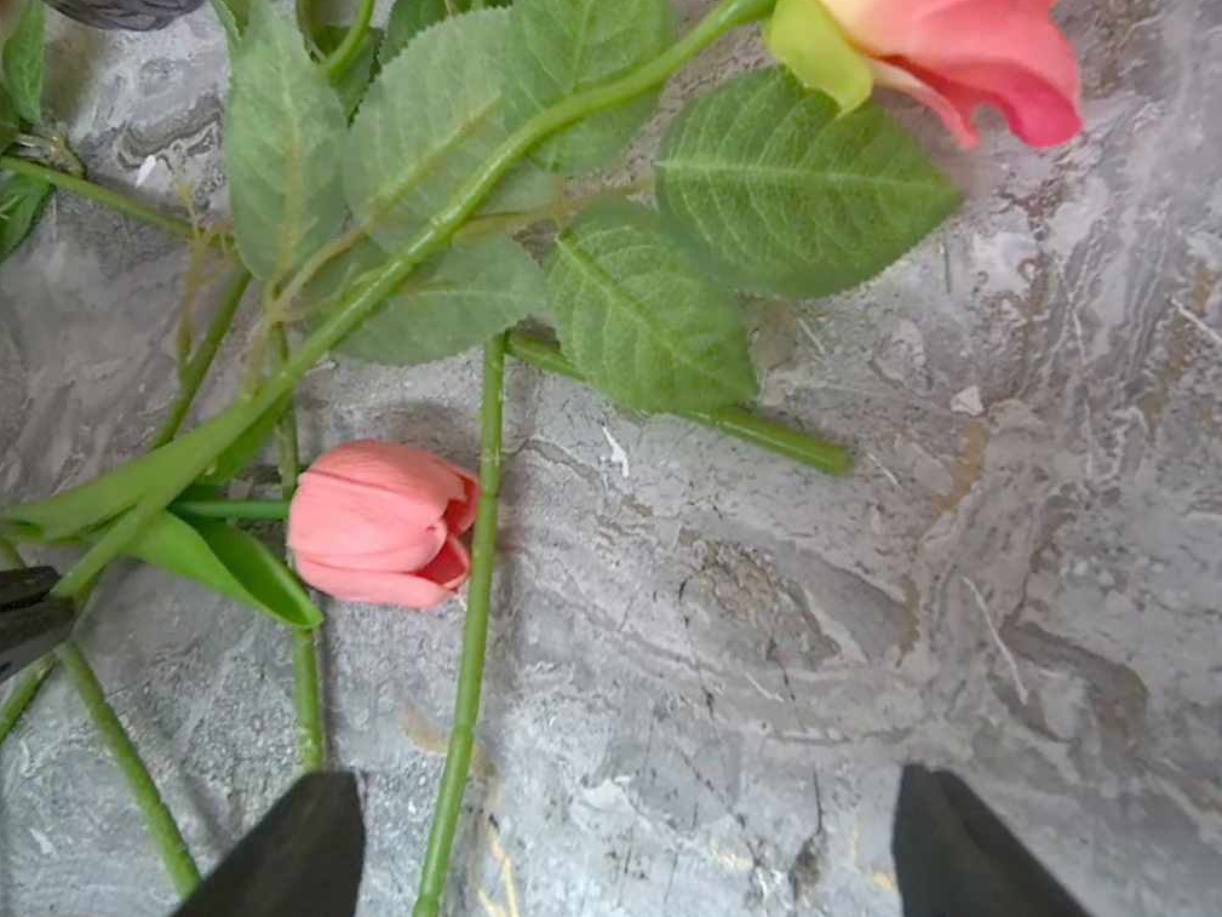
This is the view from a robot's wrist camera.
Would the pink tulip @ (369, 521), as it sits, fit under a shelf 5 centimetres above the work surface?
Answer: Yes.
